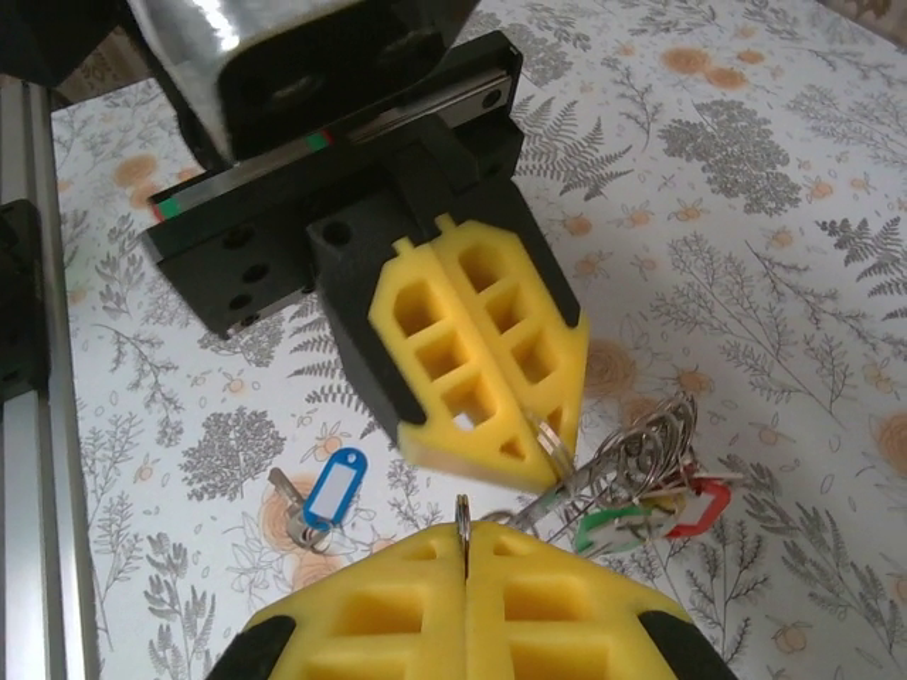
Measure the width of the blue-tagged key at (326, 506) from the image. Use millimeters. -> ~23 mm
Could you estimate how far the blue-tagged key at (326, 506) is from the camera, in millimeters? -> ~303 mm
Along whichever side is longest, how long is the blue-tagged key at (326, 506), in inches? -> ~1.9 in
